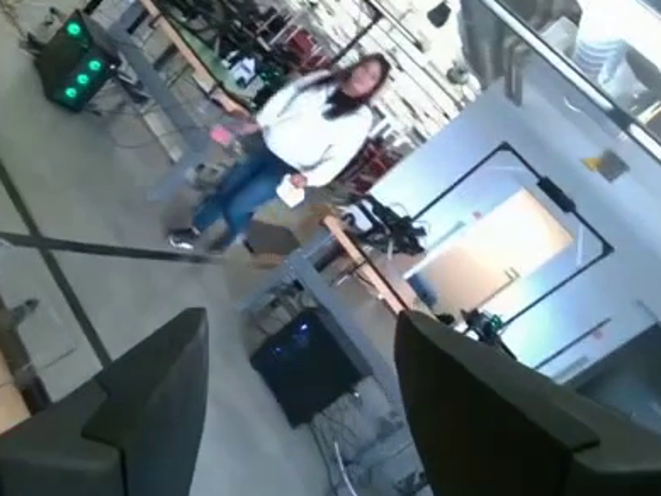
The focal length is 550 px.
[request] From the camera, how far is pixel column 480, row 182 (m)? Digits only.
[reply] 3.43
[request] i need the depth for pixel column 546, row 133
Answer in m. Digits only.
[reply] 3.96
[request] Could you check which is nearer to the camera, pixel column 170, row 78 or pixel column 644, row 250?
[reply] pixel column 170, row 78
[request] how far away is pixel column 641, row 357 from the camera in this shot
Answer in m. Digits only.
[reply] 3.88
